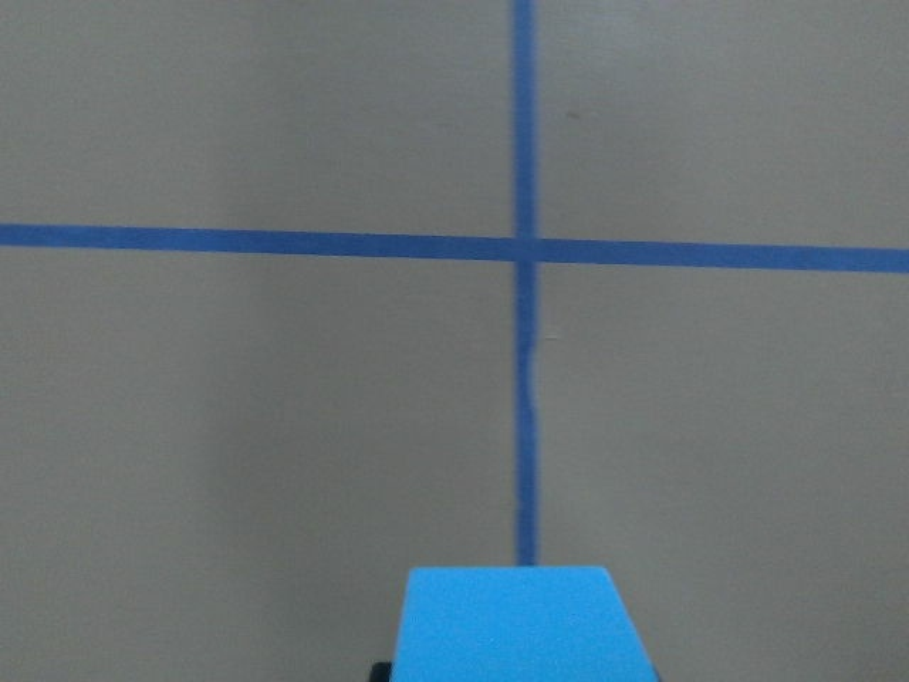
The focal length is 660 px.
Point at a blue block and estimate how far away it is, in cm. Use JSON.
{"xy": [475, 624], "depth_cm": 12.4}
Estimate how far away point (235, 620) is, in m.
0.30
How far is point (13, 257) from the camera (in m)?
0.29
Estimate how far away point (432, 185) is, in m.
0.27
